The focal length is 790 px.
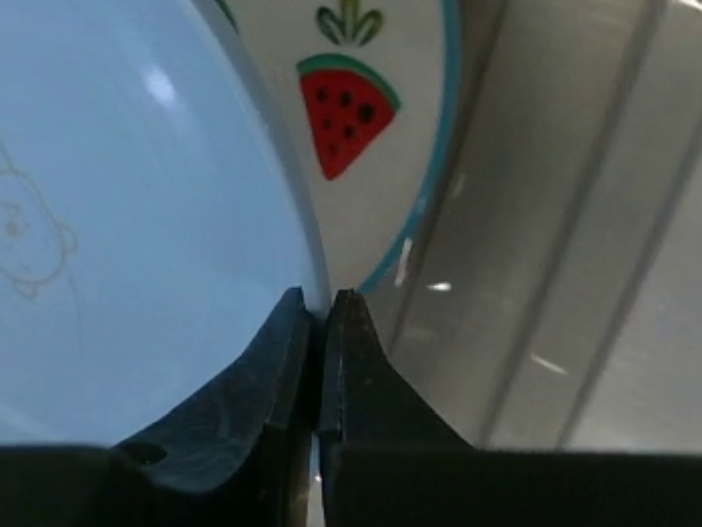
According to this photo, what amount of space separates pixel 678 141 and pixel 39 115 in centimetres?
15.8

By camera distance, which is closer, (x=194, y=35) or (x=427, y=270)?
(x=194, y=35)

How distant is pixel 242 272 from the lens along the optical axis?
0.164m

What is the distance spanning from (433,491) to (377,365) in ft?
0.235

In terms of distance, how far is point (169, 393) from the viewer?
18.8 cm

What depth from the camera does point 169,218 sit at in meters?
0.167

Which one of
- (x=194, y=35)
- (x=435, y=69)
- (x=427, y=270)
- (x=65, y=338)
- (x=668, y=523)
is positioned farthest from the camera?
(x=427, y=270)

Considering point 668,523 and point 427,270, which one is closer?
point 668,523

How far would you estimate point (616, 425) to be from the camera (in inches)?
9.41

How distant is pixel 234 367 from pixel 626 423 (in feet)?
0.552

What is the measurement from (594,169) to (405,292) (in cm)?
7.3

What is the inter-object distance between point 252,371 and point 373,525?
70 millimetres

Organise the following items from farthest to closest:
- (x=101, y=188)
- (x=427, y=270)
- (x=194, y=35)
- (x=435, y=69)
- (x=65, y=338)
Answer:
1. (x=427, y=270)
2. (x=435, y=69)
3. (x=65, y=338)
4. (x=101, y=188)
5. (x=194, y=35)

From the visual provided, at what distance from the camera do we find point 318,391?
0.110m

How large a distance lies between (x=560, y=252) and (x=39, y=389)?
0.148m

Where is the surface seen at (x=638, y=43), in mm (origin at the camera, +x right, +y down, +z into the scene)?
(75, -57, 201)

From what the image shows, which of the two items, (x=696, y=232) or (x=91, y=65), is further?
(x=696, y=232)

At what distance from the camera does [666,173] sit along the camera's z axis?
0.209 m

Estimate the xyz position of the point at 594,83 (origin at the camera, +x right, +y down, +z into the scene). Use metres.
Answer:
(0.066, -0.049, 0.209)

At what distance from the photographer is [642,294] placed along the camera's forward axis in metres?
0.223

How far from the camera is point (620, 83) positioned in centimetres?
20.6

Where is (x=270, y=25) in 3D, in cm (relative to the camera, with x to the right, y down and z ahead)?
(-2.5, -7.4, 23.9)

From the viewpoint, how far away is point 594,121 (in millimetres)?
213
